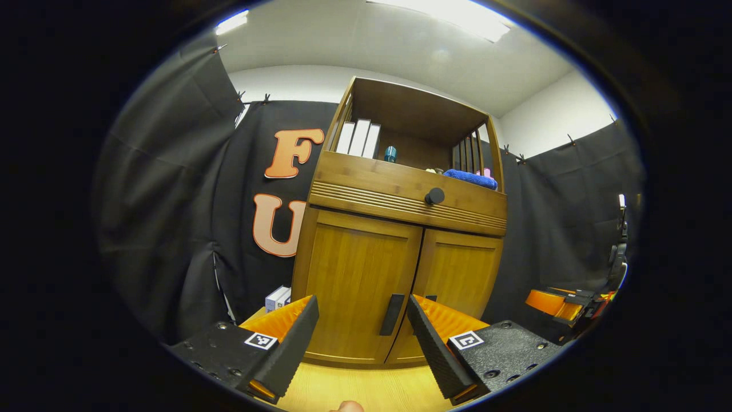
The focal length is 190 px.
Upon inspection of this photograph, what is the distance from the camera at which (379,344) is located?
0.37 meters

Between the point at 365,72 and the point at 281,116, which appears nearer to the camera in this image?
the point at 281,116

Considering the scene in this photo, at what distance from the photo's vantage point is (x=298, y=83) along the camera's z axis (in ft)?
3.15

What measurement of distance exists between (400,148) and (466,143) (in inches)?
13.16

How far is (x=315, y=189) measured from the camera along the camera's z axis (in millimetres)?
411

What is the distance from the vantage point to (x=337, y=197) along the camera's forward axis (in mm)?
412

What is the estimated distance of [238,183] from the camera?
0.78 metres

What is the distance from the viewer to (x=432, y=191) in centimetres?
39.6

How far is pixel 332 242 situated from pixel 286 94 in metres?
1.20

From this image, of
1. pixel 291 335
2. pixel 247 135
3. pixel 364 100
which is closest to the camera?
pixel 291 335

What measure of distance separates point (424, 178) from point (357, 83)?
1.741ft

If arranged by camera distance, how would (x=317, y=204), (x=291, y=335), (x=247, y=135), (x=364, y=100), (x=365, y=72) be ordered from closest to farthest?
(x=291, y=335), (x=317, y=204), (x=364, y=100), (x=247, y=135), (x=365, y=72)

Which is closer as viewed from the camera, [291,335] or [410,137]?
[291,335]

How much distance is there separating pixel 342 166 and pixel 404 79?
194.9 centimetres

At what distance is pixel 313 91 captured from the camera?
97.0 centimetres

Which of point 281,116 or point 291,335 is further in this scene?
point 281,116

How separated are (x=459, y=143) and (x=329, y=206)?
79.2cm

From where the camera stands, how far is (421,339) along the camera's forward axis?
0.09m

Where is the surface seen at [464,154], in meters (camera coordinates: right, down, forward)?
(0.479, -0.298, 0.753)

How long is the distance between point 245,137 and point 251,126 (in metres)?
0.09

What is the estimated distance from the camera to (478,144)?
62.6 centimetres

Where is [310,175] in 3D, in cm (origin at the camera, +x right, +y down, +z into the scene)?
(-25.3, -17.2, 80.5)

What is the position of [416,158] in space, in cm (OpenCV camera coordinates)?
(25.1, -28.0, 84.8)
